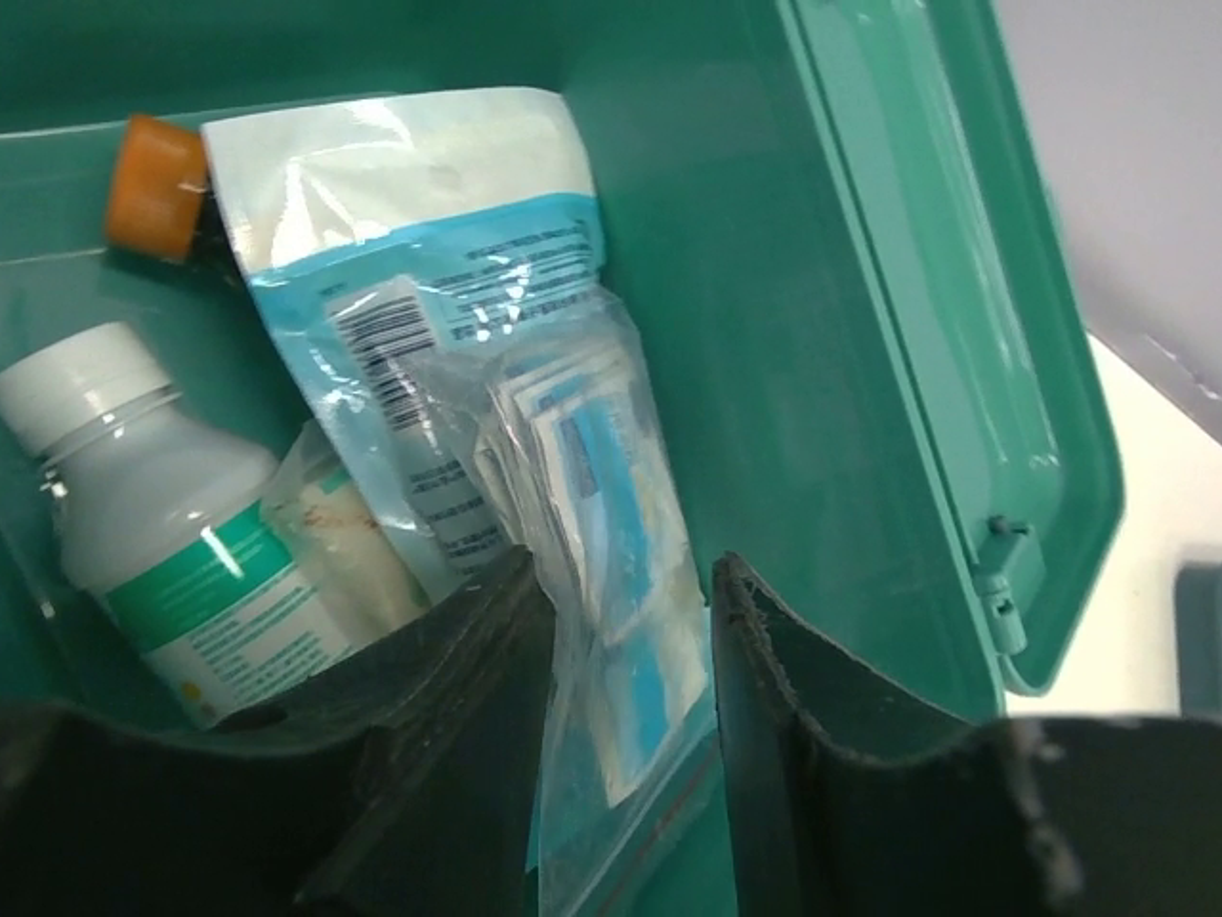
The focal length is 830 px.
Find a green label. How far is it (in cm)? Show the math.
Pixel: (207, 577)
Endpoints: (121, 627), (273, 535)
Size in pixels = sqrt((273 - 121)^2 + (627 - 535)^2) = 178 px
True size ≈ 3.3 cm
Depth = focal length * true size / size in pixels = 830 * 3.3 / 178 = 15.4 cm
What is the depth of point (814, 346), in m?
0.182
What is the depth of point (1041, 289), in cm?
29.9
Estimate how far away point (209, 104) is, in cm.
20.6
